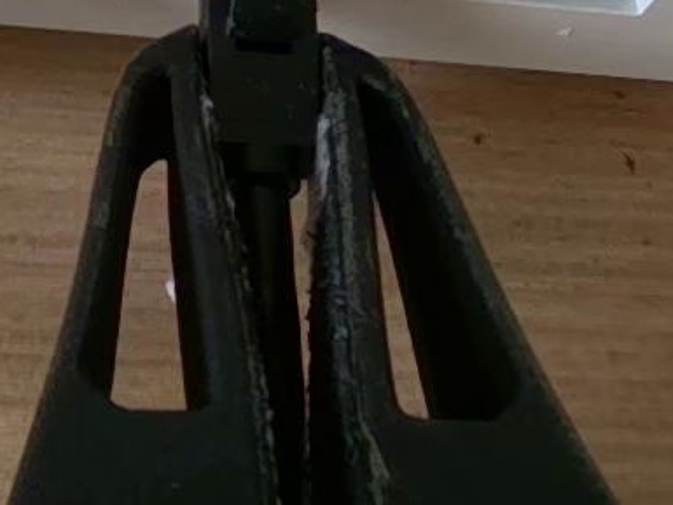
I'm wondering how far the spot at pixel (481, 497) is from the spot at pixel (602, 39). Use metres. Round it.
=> About 0.08 metres apart.
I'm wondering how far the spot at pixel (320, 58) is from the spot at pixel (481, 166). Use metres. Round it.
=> About 0.04 metres apart.
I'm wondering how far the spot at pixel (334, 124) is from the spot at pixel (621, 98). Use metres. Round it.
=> About 0.06 metres apart.
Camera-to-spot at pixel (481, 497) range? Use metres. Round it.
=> The depth is 0.08 metres.
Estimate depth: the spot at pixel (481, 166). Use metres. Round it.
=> That's 0.14 metres.
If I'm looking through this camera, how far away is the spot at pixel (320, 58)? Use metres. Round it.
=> 0.11 metres.
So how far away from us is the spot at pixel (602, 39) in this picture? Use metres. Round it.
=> 0.14 metres from the camera.
